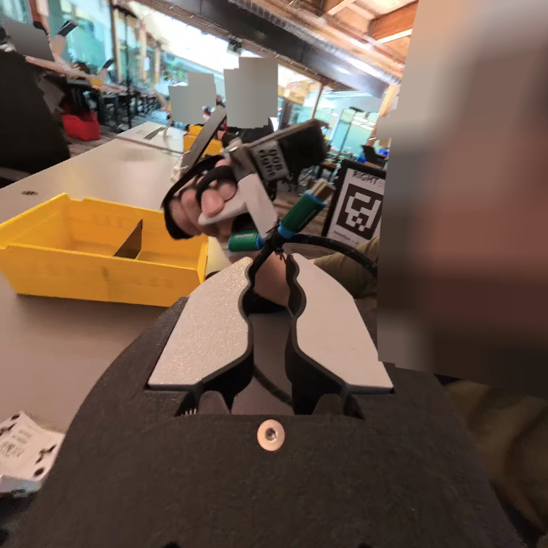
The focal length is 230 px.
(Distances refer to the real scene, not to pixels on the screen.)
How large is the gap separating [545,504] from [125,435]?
339 millimetres

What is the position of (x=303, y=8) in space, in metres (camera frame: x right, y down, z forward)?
(0.556, -4.995, 4.328)

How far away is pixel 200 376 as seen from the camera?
0.065 meters

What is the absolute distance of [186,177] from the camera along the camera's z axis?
24.9 centimetres

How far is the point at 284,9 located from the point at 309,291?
21.389 feet

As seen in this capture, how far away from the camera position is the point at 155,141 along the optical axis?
1711 mm

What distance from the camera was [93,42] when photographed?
15.022 feet

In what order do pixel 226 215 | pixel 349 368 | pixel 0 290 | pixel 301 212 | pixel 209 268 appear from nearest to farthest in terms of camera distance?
pixel 349 368 < pixel 301 212 < pixel 226 215 < pixel 0 290 < pixel 209 268

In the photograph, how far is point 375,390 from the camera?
0.063 meters

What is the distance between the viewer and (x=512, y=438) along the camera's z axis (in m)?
0.222

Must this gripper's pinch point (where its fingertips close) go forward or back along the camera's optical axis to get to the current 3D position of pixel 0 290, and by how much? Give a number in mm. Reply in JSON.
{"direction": "forward", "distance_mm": 219}

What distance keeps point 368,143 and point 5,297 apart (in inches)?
230.55

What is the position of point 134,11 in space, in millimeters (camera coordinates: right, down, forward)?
(-2810, -5294, 4643)

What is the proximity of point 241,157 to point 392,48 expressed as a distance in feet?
22.919

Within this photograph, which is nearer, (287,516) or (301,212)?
(287,516)

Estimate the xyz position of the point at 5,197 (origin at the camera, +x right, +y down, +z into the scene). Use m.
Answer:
(-0.675, -0.191, 0.577)

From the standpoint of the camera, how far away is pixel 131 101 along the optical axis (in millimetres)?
4914

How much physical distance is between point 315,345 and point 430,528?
43mm

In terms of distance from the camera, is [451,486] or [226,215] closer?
[451,486]

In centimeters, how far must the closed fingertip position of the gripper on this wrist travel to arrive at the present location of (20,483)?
27.1

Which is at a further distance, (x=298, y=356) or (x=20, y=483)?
(x=20, y=483)

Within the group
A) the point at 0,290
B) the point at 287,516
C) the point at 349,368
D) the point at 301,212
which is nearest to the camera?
the point at 287,516

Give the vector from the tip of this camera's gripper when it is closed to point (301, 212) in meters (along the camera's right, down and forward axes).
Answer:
(0.018, -0.028, -0.005)

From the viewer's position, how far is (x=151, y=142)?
1.683 metres

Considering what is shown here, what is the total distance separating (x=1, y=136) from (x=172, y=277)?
1.267 metres

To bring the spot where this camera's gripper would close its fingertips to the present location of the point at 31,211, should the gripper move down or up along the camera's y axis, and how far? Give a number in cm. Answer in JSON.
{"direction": "up", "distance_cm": 9.5}

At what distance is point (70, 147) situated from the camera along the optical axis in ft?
10.524
